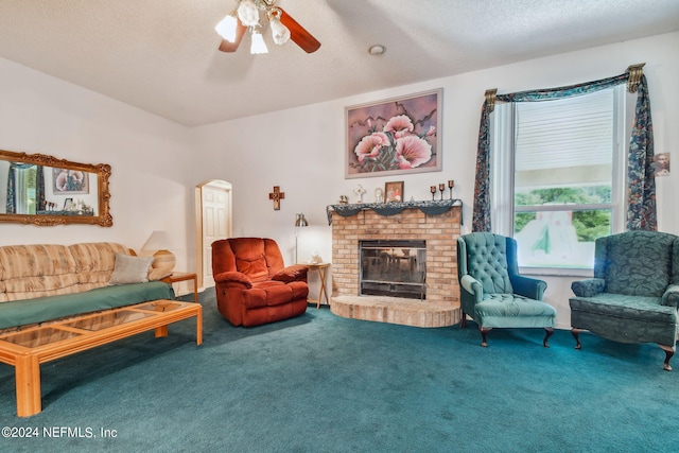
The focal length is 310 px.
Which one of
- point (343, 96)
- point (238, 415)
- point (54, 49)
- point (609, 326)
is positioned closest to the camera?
point (238, 415)

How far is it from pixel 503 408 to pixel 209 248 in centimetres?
516

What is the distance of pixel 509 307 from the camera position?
2811 millimetres

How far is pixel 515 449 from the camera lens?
1551mm

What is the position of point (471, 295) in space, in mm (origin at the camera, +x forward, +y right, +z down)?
(3035, 1283, 670)

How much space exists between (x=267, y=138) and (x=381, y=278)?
2824 mm

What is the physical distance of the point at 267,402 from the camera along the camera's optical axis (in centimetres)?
196

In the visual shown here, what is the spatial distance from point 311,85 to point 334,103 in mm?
564

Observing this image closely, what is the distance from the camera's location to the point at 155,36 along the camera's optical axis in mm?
2982

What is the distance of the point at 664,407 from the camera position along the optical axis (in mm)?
1917

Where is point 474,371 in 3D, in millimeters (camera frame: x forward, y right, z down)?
(2393, 1036, 1113)

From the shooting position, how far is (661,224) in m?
3.08

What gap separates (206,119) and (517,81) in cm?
457

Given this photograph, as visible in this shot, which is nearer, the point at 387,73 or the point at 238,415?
the point at 238,415

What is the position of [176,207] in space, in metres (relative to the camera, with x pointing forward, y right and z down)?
(5.31, -2.77, -0.32)

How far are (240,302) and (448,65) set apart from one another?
3.56 m

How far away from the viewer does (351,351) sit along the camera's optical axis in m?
2.79

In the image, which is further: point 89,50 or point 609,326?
point 89,50

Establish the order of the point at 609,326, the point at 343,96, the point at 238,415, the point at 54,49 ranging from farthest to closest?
the point at 343,96 → the point at 54,49 → the point at 609,326 → the point at 238,415

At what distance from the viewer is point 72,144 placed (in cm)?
396

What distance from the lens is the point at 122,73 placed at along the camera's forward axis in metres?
3.69

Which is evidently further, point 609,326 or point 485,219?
point 485,219

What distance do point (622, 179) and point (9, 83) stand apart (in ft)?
21.8
